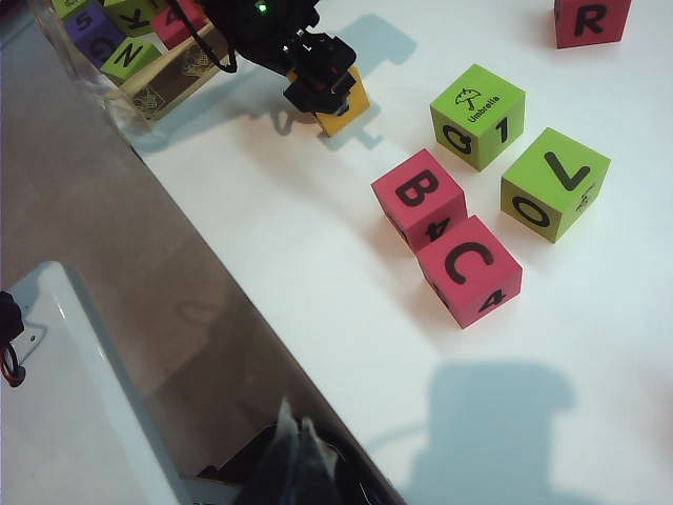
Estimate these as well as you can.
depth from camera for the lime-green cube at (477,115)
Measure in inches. I'd estimate 14.4 in.
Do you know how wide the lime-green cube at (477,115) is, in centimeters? Around 6.9 cm across.
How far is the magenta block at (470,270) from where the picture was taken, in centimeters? Close to 32.0 cm.
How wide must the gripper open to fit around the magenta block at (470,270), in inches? Just about 2.1 in.
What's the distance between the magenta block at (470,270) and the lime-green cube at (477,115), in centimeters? It comes to 12.7 cm.
